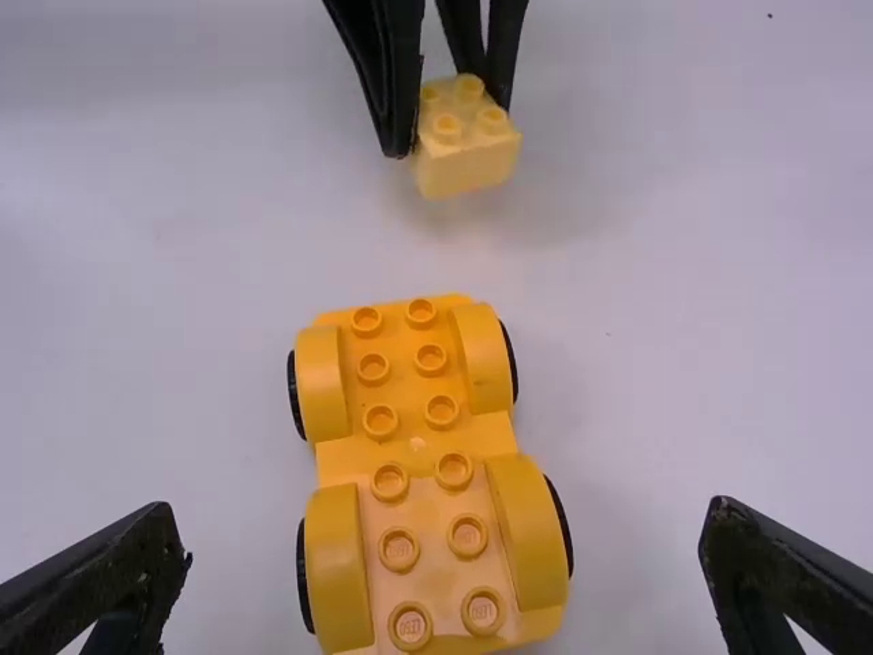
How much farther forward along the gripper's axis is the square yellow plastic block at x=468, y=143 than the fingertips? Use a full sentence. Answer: The approach-axis offset between the TCP and the square yellow plastic block at x=468, y=143 is 0.108m.
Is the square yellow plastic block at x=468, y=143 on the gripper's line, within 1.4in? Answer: no
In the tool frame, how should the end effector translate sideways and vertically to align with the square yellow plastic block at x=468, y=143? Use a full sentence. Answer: In the gripper frame, pointing the fingers straight at the square yellow plastic block at x=468, y=143 calls for a shift of 0.008m right and 0.053m up.
